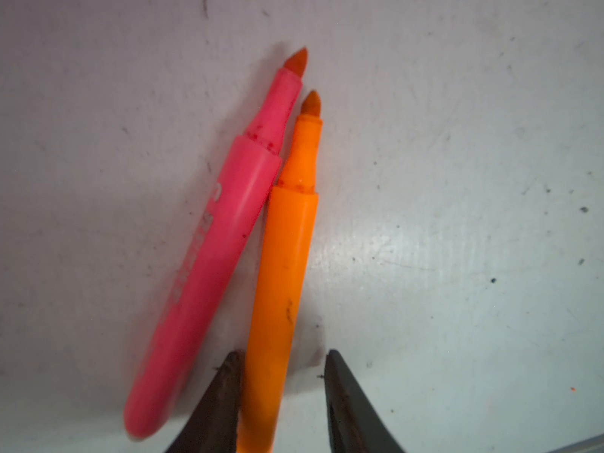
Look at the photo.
(1) Depth of the spot at pixel 268,29 from the viewer?
Solution: 7.0 centimeters
(2) Which one is deeper in the image, the orange pen @ 283,255 or the spot at pixel 294,374?
Solution: The spot at pixel 294,374
(3) Depth comparison between the spot at pixel 382,366 and the pink pen @ 208,255: which is farther?
Solution: The spot at pixel 382,366
(4) Along the viewing direction, how far away is the spot at pixel 34,185?
Solution: 6.6 centimeters
(5) How far from the camera would you say the spot at pixel 464,151 is?
Solution: 9.4 centimeters
(6) Which is closer: the spot at pixel 517,348, the spot at pixel 62,292?
Solution: The spot at pixel 62,292
(7) Could you work out the distance between the orange pen @ 283,255 and the pink pen @ 208,255?
Solution: 2.2 centimeters
(8) How far apart are the spot at pixel 464,151 and the spot at pixel 382,366 in real space, point to point?
Solution: 8.6 centimeters
